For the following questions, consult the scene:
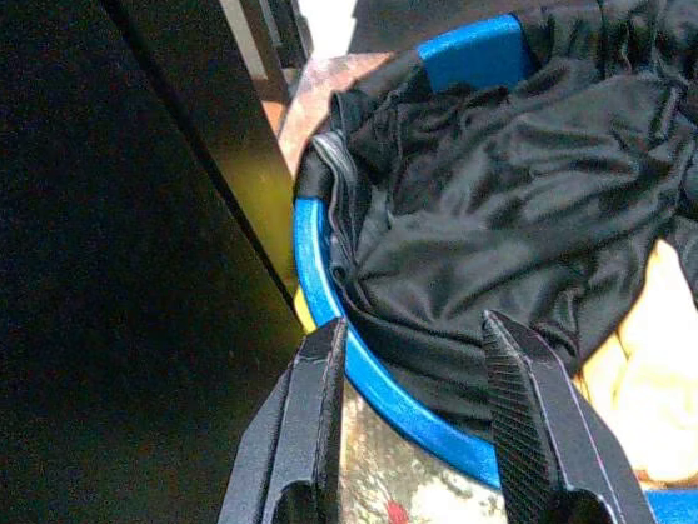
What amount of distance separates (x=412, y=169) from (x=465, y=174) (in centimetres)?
4.1

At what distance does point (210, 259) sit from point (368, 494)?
29.2 centimetres

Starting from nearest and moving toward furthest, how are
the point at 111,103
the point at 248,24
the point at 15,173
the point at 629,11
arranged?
1. the point at 15,173
2. the point at 111,103
3. the point at 629,11
4. the point at 248,24

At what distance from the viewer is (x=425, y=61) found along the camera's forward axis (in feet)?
1.051

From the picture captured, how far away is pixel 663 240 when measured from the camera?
0.259 metres

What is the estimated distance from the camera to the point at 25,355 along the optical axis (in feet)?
0.611

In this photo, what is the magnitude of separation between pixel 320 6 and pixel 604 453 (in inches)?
48.72

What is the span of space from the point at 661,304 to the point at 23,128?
0.280 m

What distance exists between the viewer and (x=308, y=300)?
24.1 cm

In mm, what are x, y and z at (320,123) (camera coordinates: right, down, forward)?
(-16, -78, 290)

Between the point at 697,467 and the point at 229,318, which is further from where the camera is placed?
the point at 229,318

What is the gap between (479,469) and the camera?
18.2cm

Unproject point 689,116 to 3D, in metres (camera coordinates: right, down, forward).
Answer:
(0.192, -0.082, 0.285)

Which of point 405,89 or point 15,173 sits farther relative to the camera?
point 405,89

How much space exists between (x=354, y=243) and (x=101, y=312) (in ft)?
0.412

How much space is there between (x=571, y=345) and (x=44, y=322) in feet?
0.708

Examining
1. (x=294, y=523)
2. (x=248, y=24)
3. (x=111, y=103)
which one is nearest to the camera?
(x=294, y=523)

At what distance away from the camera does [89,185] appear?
0.221m

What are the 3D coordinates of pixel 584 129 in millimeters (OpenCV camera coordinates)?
(127, -72, 274)

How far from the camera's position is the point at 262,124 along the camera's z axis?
16.03 inches

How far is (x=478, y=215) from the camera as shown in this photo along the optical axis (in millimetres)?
251

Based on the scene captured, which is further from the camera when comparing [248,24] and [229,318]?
[248,24]

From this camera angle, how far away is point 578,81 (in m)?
0.295
